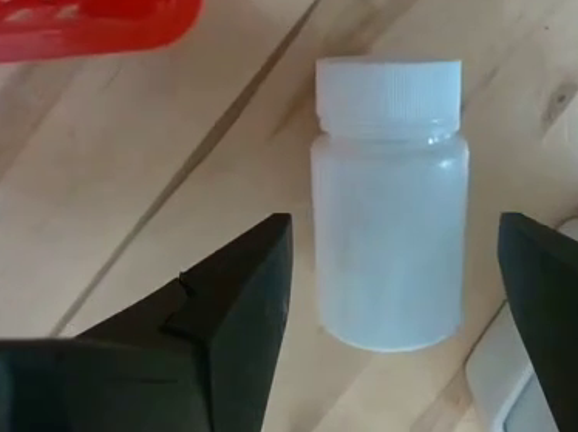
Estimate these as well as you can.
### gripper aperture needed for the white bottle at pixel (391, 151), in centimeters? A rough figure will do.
4 centimeters

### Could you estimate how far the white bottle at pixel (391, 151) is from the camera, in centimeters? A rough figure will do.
11 centimeters

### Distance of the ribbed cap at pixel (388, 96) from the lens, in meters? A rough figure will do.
0.11 meters

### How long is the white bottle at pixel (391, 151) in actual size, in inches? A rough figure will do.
3 inches

